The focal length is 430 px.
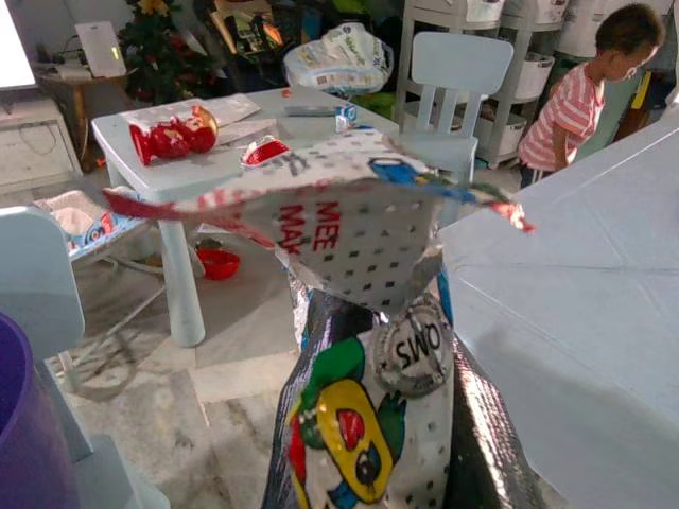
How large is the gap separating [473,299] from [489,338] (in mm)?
28

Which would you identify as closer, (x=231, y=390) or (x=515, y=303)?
(x=515, y=303)

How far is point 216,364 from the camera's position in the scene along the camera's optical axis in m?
1.128

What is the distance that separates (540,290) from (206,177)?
84.4 centimetres

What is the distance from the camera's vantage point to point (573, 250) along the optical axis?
27.5 cm

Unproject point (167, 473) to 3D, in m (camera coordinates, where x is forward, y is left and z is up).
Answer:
(0.899, 0.367, -0.468)

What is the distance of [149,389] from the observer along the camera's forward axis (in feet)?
3.464

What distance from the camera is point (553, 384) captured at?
0.187m

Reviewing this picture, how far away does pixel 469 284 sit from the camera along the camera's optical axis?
23.8 centimetres

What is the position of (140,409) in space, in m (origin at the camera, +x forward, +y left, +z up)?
(1.010, 0.474, -0.375)

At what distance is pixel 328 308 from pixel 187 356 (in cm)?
118.1

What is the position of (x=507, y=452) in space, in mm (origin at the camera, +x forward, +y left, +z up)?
(59, -23, -28)

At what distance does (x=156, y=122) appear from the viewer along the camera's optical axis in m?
1.192

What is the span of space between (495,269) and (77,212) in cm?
133.6

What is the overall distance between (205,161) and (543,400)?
3.175 ft

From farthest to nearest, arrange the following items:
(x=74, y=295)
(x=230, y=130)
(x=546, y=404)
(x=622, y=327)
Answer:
1. (x=230, y=130)
2. (x=74, y=295)
3. (x=622, y=327)
4. (x=546, y=404)

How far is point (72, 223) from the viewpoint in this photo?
4.166 ft

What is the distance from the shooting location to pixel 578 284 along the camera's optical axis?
245mm

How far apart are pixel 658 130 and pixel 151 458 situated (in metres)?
1.065

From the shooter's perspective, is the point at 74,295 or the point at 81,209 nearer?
the point at 74,295

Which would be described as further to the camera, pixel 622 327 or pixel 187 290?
pixel 187 290

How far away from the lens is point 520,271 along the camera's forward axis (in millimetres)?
251

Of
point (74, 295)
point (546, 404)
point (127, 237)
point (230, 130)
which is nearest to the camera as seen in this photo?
point (546, 404)
